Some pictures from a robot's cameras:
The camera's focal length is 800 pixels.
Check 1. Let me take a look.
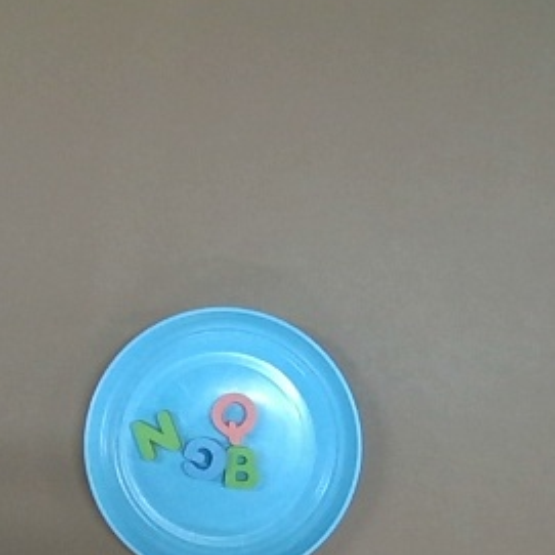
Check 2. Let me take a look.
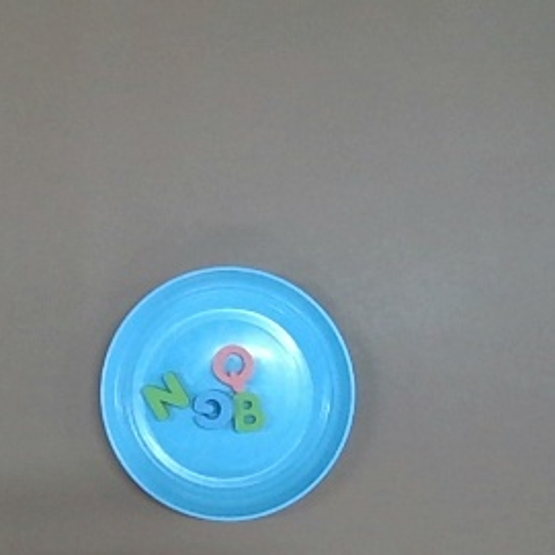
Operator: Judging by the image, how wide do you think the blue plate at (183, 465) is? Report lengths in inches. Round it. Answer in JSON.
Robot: {"answer_in": 8}
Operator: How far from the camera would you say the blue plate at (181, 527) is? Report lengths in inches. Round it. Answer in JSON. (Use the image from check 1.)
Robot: {"answer_in": 23}
